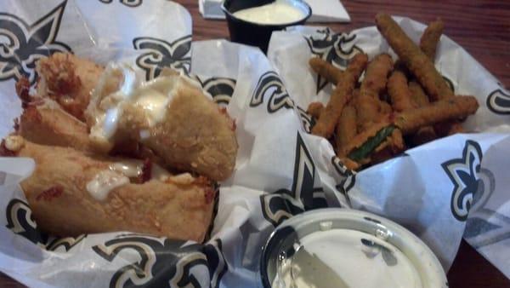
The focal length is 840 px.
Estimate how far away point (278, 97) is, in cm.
51.3
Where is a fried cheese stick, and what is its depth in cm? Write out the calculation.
Location: (167, 125)
Edge pixels: (91, 101), (237, 146)
Size in the image = √((237 − 91)² + (146 − 101)²) = 153 px
Real size ≈ 8.5 cm
Distance = focal length × real size / size in the image = 840 × 8.5 / 153 = 46.7 cm
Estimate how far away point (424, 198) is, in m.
0.470
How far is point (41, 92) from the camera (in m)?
0.502
